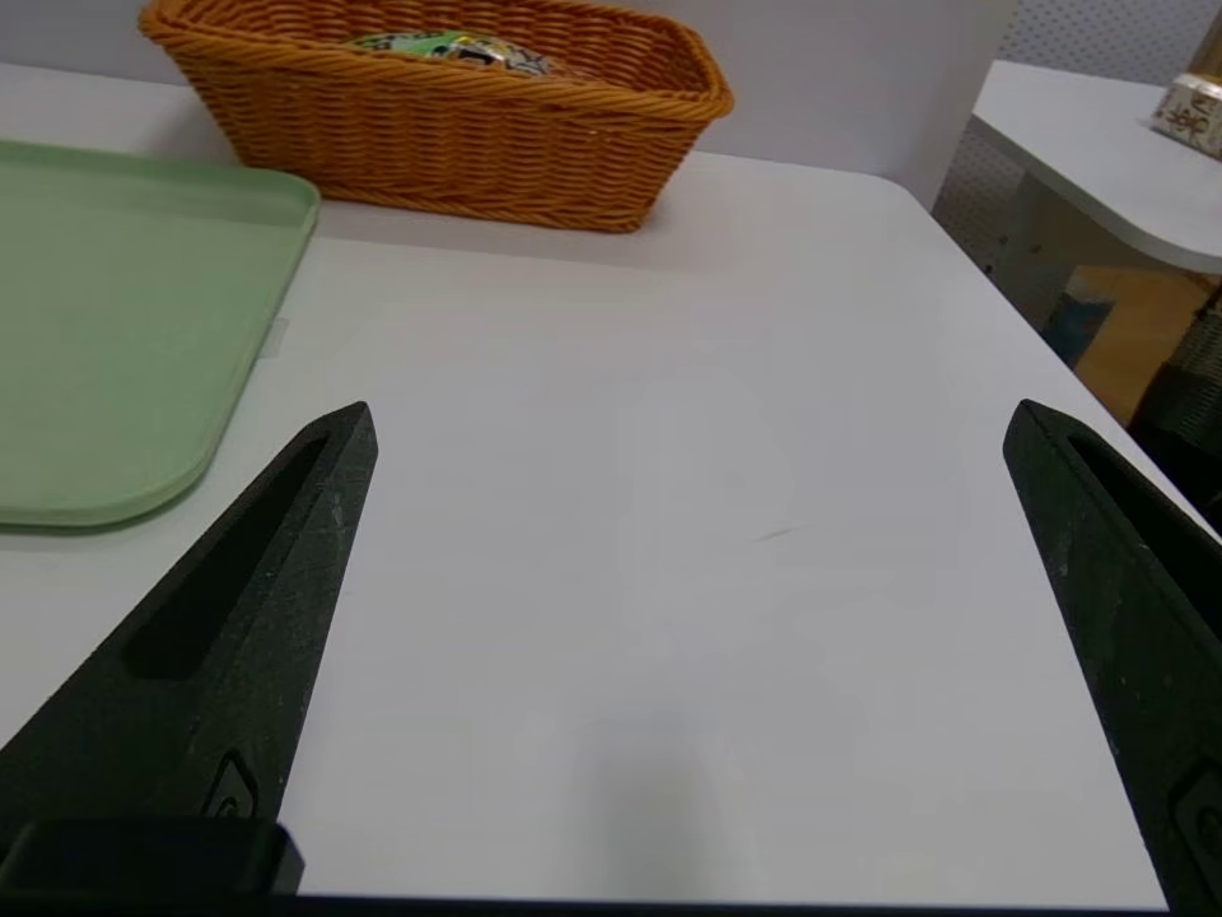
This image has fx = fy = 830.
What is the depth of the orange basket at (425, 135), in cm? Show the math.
Actual size ≈ 25.6 cm
Opposite edges: (192, 84), (706, 124)
Size in pixels = sqrt((706 - 192)^2 + (124 - 84)^2) = 516 px
Depth = focal length * actual size / size in pixels = 830 * 25.6 / 516 = 41.2 cm
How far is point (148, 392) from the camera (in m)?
0.31
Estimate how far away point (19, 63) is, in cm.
54.7
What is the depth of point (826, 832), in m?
0.22
